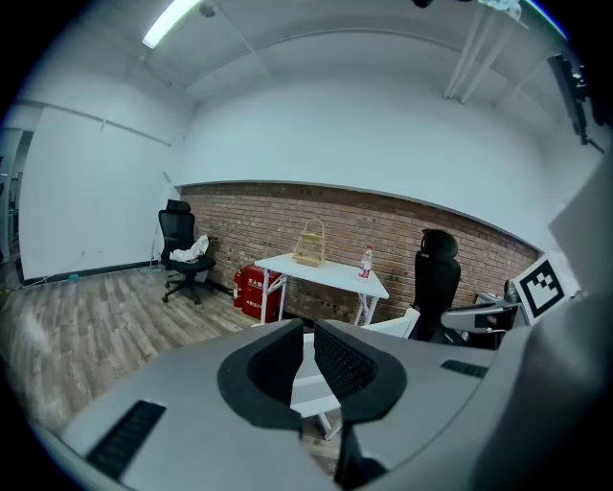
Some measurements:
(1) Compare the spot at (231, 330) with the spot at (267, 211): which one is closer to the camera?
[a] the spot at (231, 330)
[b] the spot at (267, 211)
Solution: [a]
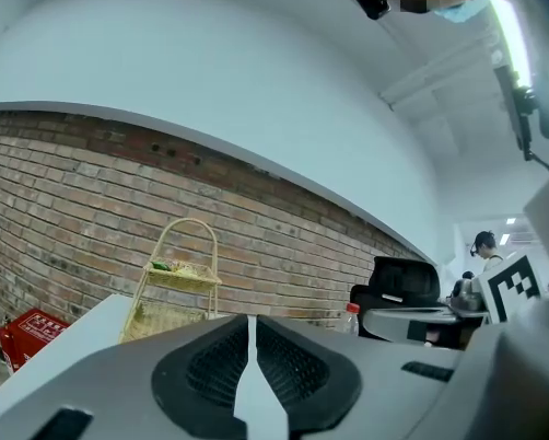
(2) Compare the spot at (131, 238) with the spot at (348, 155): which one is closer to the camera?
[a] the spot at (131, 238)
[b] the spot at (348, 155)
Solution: [a]
